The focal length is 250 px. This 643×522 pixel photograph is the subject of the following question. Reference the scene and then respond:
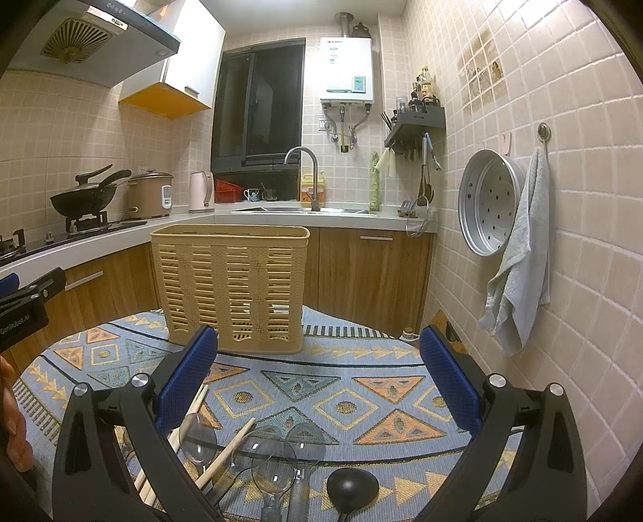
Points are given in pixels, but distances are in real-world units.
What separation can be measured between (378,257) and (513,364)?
75.2 cm

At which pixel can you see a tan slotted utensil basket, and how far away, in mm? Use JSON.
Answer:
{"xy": [233, 285], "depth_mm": 254}

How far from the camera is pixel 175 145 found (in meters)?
1.331

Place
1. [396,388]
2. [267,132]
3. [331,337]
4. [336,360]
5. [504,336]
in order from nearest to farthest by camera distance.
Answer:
[396,388] → [336,360] → [331,337] → [504,336] → [267,132]

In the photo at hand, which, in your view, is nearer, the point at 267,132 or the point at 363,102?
the point at 363,102

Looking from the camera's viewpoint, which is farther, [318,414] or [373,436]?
[318,414]

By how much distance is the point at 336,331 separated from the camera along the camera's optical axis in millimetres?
346

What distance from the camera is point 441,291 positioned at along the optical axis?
0.915m

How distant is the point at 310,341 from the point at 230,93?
200.1cm

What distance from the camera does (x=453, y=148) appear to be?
76.5cm

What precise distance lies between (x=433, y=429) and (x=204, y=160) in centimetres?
187.2

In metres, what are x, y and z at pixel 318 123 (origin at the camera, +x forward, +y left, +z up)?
(1.469, 0.016, 0.919)

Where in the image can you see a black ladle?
(351,487)

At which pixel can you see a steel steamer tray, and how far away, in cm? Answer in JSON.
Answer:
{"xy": [490, 200], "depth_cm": 54.0}

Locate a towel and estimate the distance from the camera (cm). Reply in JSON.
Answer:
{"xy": [518, 257], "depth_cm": 32.9}

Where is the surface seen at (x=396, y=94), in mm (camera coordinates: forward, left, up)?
(1220, -470, 1028)

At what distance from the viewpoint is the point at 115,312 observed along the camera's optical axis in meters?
0.535

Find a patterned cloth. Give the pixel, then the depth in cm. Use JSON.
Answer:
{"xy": [342, 385], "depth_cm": 23.9}

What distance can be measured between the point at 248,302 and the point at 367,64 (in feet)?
5.462

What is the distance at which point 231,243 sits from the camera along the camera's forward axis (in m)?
0.240

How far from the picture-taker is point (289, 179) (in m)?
1.642

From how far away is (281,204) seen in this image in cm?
157.6
